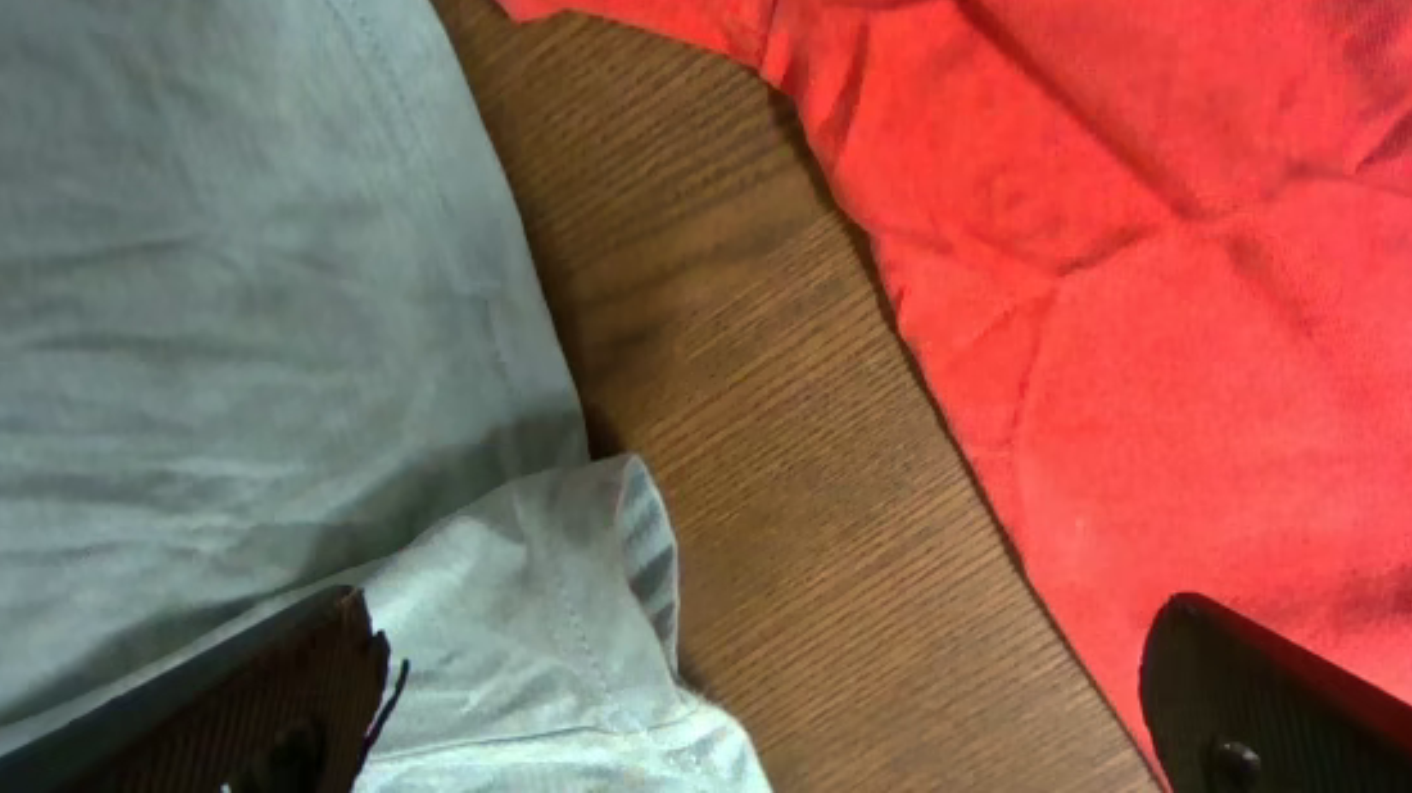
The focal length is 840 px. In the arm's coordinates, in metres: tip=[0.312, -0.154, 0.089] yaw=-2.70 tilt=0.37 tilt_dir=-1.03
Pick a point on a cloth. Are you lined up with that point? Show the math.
Cloth: pixel (1192, 96)
Going straight down, the gripper lands at: (778, 456)
Error right in the image ≈ 0.085 m
Error up in the image ≈ 0.079 m
Image right, in the arm's axes = (cos(yaw), sin(yaw)) = (cos(-2.70), sin(-2.70)) = (-0.904, -0.427)
Image up, in the arm's axes = (-sin(yaw), cos(yaw)) = (0.427, -0.904)
Move = error right × image right + error up × image up = 0.085 × (-0.904, -0.427) + 0.079 × (0.427, -0.904) = (-0.043, -0.108) m
Goal = tip + move = (0.312, -0.154) + (-0.043, -0.108) = (0.269, -0.262) m
Length of the move = √((-0.043)² + (-0.108)²) = 0.116 m
Lined up (within 0.02 m)? 0.116 ≥ 0.02, so no
